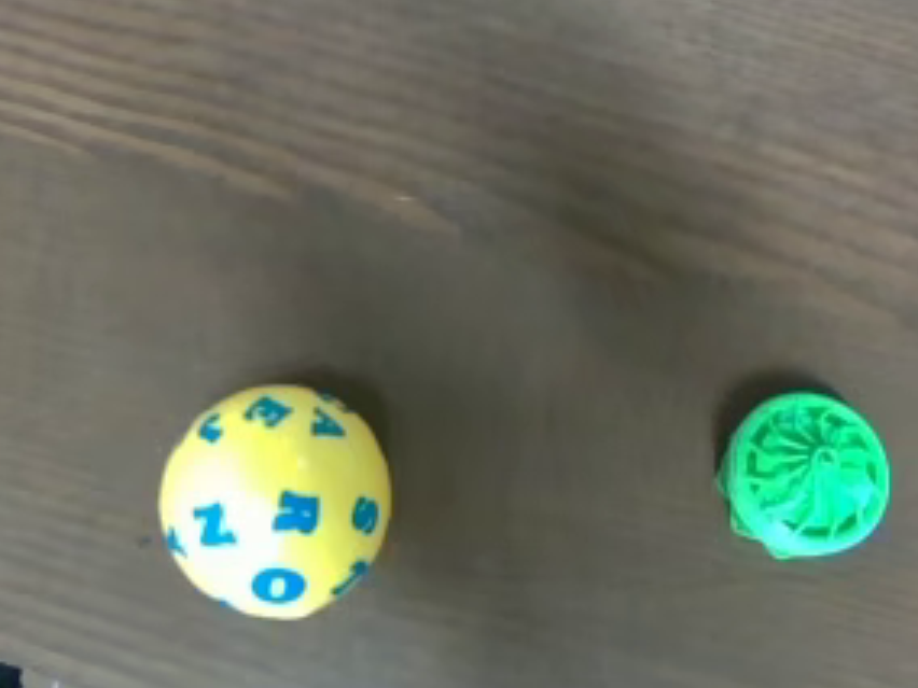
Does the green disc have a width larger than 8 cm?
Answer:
No.
